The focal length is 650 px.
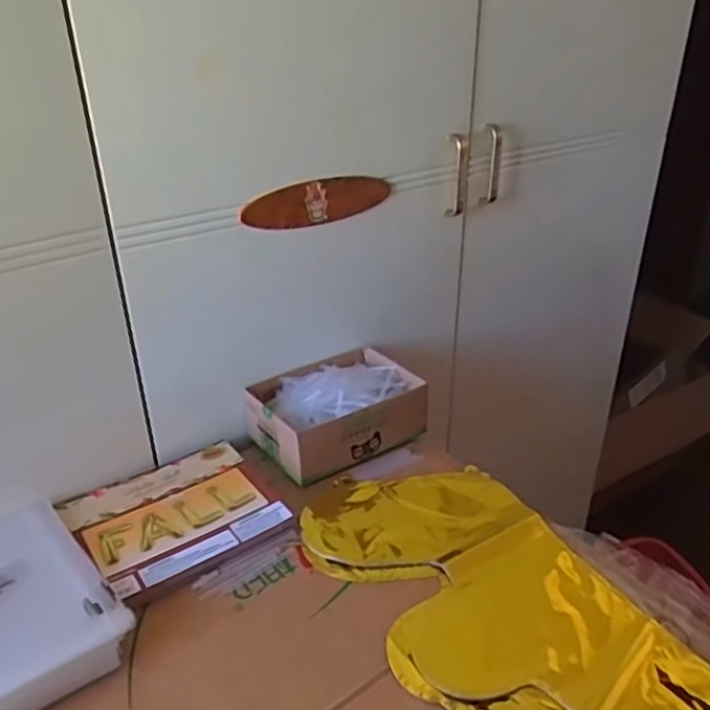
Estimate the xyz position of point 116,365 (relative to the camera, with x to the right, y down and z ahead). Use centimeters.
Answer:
(-26.4, 1.2, 72.2)

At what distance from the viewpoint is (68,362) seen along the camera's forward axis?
703 mm

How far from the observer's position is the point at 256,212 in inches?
27.35

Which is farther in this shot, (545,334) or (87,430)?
(545,334)

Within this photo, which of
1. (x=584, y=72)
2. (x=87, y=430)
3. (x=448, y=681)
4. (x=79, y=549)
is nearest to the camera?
(x=448, y=681)

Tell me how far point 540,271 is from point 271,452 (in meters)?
0.876

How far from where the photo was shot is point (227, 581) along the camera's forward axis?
60.3 centimetres

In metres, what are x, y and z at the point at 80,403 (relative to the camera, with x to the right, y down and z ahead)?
(-0.299, 0.053, 0.708)

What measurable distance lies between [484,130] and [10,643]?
76.1 cm

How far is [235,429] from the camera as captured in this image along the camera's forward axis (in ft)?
2.647

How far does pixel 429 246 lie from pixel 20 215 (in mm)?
494

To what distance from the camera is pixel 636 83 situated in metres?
1.084

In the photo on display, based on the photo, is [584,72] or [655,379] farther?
[655,379]

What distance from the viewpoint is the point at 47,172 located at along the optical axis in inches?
27.84

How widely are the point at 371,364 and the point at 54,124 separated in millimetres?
453

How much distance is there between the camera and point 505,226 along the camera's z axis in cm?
141.0

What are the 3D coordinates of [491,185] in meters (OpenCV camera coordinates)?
(0.186, -0.230, 0.884)

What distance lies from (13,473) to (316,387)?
33.0 centimetres

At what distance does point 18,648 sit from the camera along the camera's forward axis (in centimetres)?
51.1

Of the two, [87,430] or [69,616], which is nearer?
[69,616]

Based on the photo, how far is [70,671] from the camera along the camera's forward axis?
0.501 m

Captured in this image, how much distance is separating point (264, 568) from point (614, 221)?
966 millimetres

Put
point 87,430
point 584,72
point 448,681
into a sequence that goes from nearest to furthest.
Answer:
point 448,681 → point 87,430 → point 584,72
